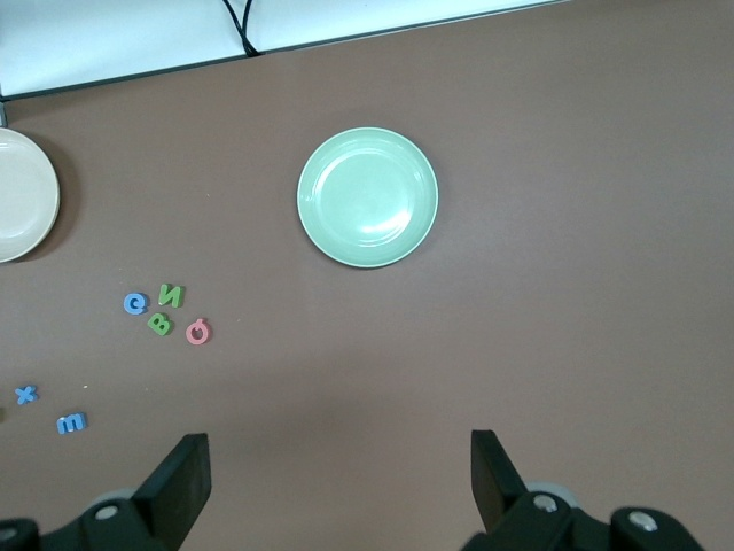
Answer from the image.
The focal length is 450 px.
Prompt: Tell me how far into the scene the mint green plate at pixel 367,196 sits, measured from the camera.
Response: About 63.9 cm.

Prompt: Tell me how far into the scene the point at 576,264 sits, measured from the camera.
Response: About 63.1 cm.

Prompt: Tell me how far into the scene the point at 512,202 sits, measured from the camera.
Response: About 63.7 cm.

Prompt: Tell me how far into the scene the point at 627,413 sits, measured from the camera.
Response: About 62.2 cm.

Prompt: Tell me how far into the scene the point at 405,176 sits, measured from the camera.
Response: About 63.6 cm.

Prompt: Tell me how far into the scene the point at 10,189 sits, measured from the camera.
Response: About 66.0 cm.

